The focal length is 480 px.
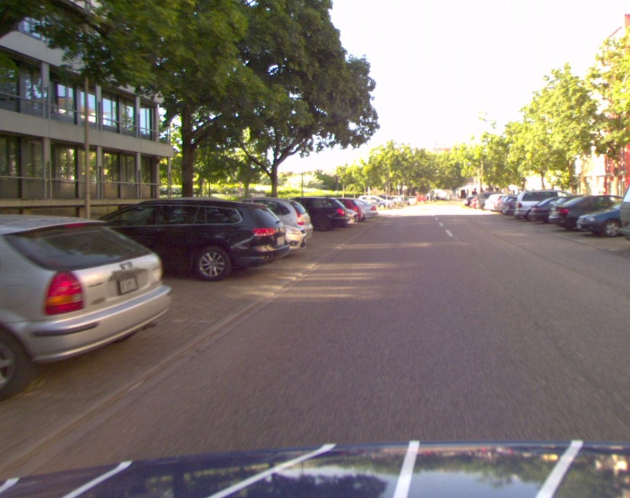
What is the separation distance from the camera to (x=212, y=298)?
864 cm

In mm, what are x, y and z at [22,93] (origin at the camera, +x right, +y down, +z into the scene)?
(-13195, -7412, 25346)

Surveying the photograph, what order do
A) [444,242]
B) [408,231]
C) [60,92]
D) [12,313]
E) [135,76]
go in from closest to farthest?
1. [12,313]
2. [135,76]
3. [444,242]
4. [408,231]
5. [60,92]

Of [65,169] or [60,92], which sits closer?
[65,169]

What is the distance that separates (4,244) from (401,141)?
7545cm

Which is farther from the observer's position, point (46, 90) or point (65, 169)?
point (65, 169)

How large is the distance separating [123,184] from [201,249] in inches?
1039

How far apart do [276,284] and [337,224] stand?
11.7 metres

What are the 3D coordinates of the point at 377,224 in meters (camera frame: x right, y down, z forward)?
(3.78, -1.42, 27.24)

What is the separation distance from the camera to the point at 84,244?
5.20 metres

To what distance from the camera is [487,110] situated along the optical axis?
53.8m

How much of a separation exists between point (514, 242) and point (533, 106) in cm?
3707

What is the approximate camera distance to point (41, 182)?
2694 cm

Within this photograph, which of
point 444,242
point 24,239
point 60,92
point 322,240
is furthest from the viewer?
point 60,92

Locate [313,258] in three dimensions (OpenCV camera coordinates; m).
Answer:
(0.13, 0.23, 13.38)

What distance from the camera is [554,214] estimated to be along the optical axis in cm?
1769

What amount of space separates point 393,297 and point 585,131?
1067 inches

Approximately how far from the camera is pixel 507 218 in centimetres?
2794

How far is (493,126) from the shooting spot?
177 feet

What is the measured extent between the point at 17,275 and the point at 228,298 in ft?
14.4

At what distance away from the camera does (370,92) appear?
27136mm

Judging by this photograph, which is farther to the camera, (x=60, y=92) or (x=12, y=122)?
(x=60, y=92)

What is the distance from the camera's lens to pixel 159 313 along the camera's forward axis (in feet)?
17.3
